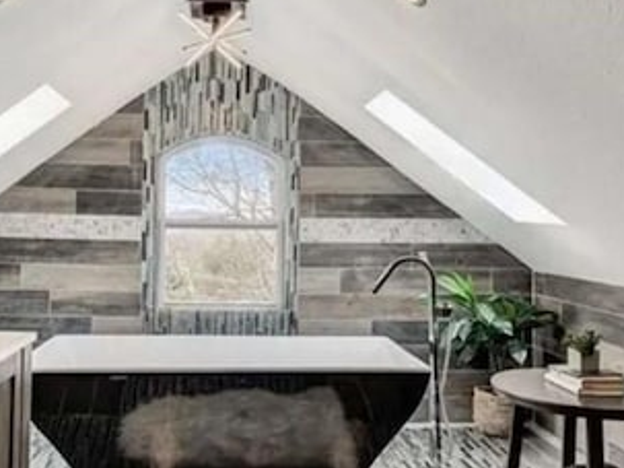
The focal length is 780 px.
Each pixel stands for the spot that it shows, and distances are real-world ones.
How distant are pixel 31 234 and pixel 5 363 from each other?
10.3 feet

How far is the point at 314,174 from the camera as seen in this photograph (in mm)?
5519

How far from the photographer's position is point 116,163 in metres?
5.33

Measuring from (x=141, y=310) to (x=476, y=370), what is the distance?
2378 mm

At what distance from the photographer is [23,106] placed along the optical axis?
4.47 m

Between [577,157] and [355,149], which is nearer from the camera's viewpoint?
[577,157]

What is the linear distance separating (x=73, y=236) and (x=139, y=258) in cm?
48

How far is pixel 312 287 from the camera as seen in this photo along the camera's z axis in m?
5.50

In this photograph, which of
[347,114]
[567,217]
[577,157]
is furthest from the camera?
[347,114]

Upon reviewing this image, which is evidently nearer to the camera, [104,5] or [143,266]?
[104,5]

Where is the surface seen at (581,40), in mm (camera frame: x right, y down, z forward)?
(831, -603, 2502)

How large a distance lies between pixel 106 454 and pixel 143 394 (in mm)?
358

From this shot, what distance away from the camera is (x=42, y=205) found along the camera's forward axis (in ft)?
17.2

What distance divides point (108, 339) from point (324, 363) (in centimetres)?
136

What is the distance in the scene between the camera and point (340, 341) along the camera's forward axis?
498 centimetres

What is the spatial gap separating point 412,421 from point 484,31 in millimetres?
3258

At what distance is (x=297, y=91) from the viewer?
538cm

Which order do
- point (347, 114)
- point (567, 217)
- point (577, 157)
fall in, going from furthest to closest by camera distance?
point (347, 114) > point (567, 217) > point (577, 157)

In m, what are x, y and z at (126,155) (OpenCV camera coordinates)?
(-1.30, -0.55, 5.34)

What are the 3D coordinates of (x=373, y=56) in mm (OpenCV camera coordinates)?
(298, -876, 3881)

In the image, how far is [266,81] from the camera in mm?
5463

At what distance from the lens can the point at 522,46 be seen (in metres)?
2.80

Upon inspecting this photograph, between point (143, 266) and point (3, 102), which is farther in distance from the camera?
point (143, 266)
